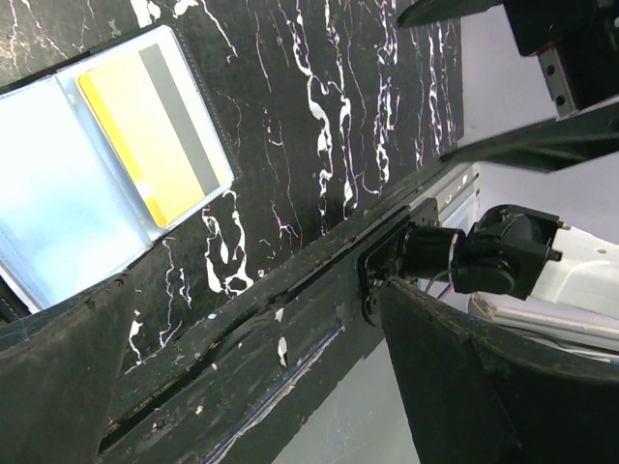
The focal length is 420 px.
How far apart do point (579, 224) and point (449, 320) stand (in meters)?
0.677

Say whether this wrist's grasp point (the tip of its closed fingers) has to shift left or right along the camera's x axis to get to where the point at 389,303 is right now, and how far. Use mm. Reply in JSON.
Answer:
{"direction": "right", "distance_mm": 46}

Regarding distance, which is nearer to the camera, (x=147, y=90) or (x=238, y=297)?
(x=147, y=90)

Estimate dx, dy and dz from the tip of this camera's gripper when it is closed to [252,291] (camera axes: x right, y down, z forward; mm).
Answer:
(-23, 25, 162)

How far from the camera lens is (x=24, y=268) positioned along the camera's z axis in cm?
16.9

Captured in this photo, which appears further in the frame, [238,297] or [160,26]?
[238,297]

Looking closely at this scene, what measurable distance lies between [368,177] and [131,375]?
294mm

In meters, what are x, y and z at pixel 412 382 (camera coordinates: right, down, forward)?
(0.029, 0.043, 0.123)

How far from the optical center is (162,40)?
21.1 cm

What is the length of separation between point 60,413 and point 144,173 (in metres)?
0.145

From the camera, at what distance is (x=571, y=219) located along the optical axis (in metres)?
0.674

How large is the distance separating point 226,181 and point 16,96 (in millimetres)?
120

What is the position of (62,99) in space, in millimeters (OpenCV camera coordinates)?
(-110, -60, 175)

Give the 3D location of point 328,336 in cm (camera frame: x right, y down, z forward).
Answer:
(1.7, 9.9, 40.0)

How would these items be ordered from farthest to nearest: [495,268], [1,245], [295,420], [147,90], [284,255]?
1. [495,268]
2. [295,420]
3. [284,255]
4. [147,90]
5. [1,245]

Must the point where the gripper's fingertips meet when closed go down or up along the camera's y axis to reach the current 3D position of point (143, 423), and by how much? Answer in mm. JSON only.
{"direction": "down", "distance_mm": 97}

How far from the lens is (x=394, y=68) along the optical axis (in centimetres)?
45.9

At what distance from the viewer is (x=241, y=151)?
0.285 metres

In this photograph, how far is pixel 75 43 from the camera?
18.8 centimetres

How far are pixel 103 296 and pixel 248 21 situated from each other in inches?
9.05

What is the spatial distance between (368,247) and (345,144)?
11.5 cm

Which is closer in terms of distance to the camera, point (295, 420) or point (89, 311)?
point (89, 311)

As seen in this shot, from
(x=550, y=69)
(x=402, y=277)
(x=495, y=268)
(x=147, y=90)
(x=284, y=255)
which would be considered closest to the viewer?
(x=147, y=90)

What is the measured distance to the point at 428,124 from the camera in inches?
21.72

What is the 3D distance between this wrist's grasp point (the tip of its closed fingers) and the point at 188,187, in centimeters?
10.8

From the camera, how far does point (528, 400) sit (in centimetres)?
7.2

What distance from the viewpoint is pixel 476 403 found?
8.8 cm
